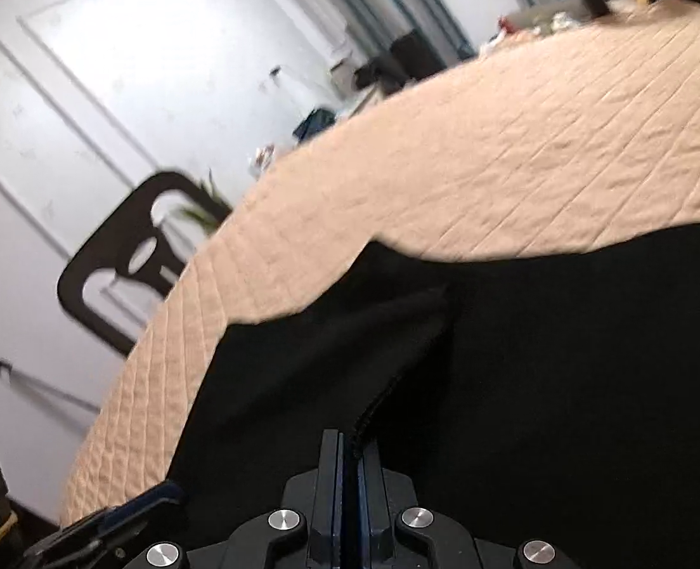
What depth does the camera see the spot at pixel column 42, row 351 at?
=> 110.2 centimeters.
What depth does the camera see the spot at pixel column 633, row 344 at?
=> 10.5 centimeters.
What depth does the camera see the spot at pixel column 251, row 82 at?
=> 233.9 centimeters.
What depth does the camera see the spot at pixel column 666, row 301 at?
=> 10.3 centimeters.
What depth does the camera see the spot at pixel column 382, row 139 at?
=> 47.1 centimeters.
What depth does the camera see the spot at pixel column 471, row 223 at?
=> 23.3 centimeters.
